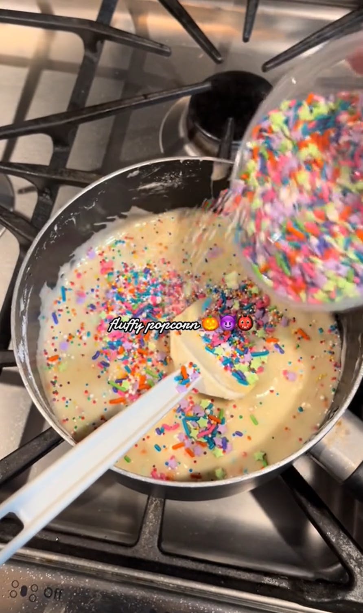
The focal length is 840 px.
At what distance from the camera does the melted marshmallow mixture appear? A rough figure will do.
61 cm
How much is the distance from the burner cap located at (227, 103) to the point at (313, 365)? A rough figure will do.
20 cm
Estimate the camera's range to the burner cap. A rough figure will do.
62 cm
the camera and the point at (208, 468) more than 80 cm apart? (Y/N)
N
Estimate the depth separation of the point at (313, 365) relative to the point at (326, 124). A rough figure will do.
9 cm
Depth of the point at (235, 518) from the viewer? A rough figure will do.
56 cm
